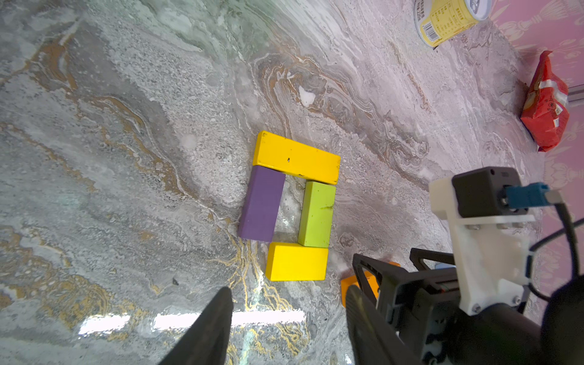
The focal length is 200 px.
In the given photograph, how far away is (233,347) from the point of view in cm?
18.1

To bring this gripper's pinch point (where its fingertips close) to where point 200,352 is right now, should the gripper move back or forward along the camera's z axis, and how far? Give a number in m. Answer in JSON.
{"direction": "back", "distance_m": 0.032}

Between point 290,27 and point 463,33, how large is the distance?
36.6 cm

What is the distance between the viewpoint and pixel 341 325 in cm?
23.5

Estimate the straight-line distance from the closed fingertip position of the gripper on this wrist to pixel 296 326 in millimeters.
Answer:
146

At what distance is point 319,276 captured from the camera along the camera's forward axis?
205 mm

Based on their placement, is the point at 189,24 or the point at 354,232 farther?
the point at 354,232

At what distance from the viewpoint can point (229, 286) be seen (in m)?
0.18

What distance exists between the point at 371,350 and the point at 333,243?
0.17 m

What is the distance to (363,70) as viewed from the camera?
258mm

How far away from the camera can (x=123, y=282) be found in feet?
0.49

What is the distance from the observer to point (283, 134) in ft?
0.68

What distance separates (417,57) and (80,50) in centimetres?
38.8

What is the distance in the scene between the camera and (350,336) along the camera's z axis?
0.296ft

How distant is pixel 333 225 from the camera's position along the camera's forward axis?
23.3cm

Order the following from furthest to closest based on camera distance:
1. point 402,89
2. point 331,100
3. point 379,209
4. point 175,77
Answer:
point 402,89
point 379,209
point 331,100
point 175,77

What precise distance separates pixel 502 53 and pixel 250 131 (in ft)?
1.96

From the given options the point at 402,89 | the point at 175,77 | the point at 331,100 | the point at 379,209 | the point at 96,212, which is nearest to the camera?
the point at 96,212

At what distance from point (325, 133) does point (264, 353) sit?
0.705ft

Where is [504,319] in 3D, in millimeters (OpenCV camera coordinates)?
(141, 86, 134)

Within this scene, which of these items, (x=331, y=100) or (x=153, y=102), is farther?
(x=331, y=100)

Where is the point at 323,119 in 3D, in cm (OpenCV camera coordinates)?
(3.8, -6.3, 22.9)

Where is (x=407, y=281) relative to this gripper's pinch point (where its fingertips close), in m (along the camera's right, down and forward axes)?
(0.089, 0.021, 0.058)

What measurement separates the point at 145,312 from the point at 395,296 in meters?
0.19

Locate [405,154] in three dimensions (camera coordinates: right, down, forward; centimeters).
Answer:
(16.6, -3.4, 29.2)

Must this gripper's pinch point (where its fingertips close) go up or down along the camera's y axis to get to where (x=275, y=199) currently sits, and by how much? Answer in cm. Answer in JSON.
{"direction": "up", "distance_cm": 3.3}

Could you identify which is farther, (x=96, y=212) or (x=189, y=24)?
(x=189, y=24)
